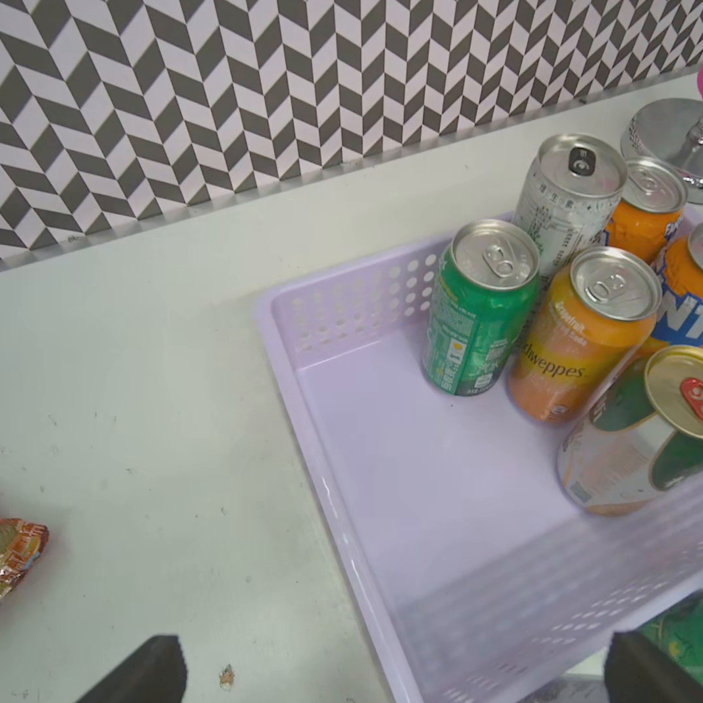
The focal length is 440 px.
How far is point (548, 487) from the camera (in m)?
0.329
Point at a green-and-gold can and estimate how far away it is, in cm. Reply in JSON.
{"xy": [667, 421], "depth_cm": 22.9}
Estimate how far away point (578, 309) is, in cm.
26.4
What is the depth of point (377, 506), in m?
0.316
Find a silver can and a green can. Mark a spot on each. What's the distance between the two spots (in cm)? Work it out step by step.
Silver can: at (570, 196), depth ≈ 25.8 cm
Green can: at (487, 275), depth ≈ 26.9 cm
Difference in the image plane ≈ 6.1 cm
Depth difference = 26.9 - 25.8 = 1.1 cm
Distance = √(difference in the image plane² + depth difference²) = √(6.1² + 1.1²) = 6.2 cm
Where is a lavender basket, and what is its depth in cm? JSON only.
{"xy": [495, 583], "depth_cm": 29.7}
